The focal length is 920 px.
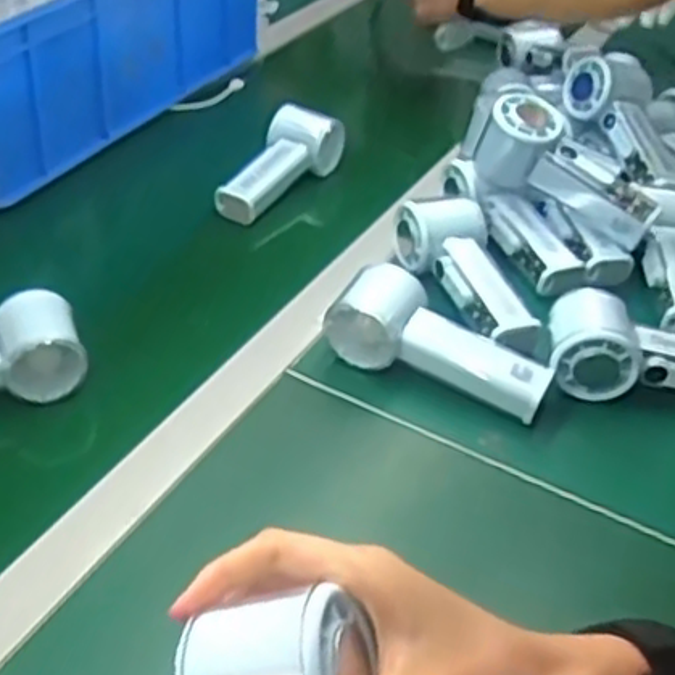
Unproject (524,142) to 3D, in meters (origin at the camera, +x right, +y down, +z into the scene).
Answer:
(0.151, -0.158, 0.752)

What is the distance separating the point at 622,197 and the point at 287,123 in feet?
1.021

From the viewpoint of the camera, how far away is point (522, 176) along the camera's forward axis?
0.771 m

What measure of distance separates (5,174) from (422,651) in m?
0.631

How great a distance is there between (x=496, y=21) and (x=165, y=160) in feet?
1.381

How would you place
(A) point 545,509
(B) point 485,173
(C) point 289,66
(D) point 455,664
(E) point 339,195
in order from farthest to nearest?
(C) point 289,66 > (E) point 339,195 > (B) point 485,173 > (A) point 545,509 > (D) point 455,664

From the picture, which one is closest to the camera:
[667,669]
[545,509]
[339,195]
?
[667,669]

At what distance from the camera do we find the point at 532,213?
77.7 centimetres

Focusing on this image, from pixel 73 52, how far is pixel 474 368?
497mm

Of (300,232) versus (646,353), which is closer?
(646,353)

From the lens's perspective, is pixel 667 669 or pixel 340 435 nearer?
pixel 667 669

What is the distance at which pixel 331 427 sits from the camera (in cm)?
65.0

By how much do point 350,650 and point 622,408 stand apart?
370mm

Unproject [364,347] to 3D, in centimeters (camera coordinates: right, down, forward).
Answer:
(1.9, 0.6, 65.2)

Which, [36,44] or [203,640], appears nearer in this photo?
[203,640]

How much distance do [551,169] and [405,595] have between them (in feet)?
1.624

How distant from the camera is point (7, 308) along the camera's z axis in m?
0.628

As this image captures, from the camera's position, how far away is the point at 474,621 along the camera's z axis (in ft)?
1.150

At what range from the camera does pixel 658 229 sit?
763 mm

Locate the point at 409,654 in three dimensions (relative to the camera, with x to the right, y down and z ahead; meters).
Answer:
(0.025, 0.110, 0.336)

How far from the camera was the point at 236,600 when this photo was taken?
1.169 feet

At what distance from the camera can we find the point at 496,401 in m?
0.630

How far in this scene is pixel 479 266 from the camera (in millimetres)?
706
